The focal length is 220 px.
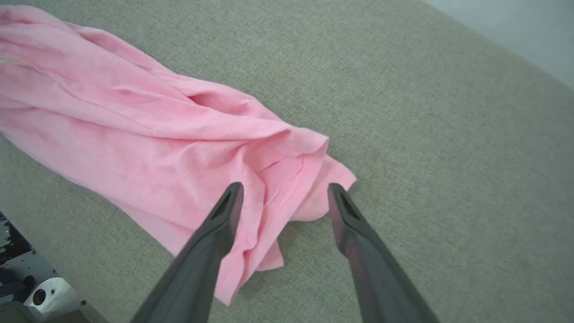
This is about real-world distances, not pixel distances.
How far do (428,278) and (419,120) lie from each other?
0.462 ft

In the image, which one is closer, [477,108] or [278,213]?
[278,213]

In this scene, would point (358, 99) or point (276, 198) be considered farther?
point (358, 99)

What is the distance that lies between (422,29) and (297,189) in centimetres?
24.7

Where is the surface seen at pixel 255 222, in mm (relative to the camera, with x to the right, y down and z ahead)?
(-20, 42, 150)

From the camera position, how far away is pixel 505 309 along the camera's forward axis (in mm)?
170

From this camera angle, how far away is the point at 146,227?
0.174 metres

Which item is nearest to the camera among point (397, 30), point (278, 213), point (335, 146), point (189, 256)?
point (189, 256)

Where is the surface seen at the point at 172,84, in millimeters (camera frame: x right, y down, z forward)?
(-93, -64, 182)

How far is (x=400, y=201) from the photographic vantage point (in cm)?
18.9

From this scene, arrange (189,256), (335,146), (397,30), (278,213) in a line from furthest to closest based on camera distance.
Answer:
(397,30) > (335,146) > (278,213) > (189,256)

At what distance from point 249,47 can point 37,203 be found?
0.254m

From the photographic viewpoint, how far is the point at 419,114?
213 mm

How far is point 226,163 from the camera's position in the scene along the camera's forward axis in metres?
0.162

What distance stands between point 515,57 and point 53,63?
18.67 inches

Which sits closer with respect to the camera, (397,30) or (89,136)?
(89,136)

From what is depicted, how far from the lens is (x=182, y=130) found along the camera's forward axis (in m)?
0.158

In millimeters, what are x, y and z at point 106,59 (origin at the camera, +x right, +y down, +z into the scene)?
(-143, -81, 171)

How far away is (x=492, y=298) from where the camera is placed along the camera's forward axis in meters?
0.172

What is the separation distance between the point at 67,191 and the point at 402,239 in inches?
11.84

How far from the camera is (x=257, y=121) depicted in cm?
15.2

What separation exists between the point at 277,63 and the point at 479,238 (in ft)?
0.792

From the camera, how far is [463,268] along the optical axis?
0.581ft
